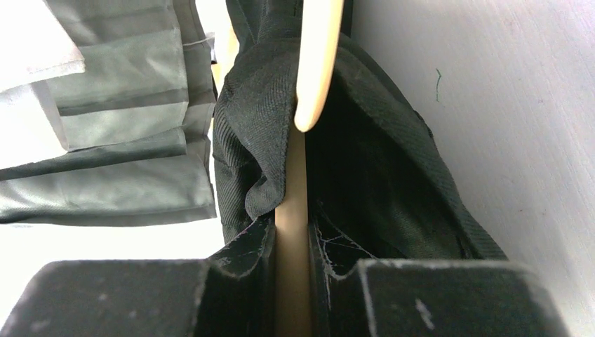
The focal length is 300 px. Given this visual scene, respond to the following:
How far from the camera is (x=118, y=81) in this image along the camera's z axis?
0.320 meters

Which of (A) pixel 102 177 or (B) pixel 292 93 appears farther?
(A) pixel 102 177

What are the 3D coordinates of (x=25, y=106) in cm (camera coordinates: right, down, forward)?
(-17.0, -4.0, 18.9)

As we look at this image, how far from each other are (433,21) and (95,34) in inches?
12.06

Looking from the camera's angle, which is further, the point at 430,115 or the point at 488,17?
the point at 430,115

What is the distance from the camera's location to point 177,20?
13.06 inches

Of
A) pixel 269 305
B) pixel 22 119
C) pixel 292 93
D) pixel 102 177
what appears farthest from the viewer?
pixel 102 177

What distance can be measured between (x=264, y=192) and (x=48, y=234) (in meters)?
0.397

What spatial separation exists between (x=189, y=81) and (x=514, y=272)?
15.79 inches

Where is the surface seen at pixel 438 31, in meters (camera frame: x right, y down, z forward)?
(0.072, -0.069, 0.151)

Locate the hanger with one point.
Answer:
(316,63)

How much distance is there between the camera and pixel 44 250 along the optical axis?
38.0 centimetres

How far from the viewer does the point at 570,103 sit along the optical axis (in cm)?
10.8

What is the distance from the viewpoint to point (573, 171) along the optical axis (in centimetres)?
11.2

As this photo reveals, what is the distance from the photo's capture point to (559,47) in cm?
10.8

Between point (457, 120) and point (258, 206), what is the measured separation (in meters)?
0.109

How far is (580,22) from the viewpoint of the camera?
10.1 cm

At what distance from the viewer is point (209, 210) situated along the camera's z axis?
0.421 m
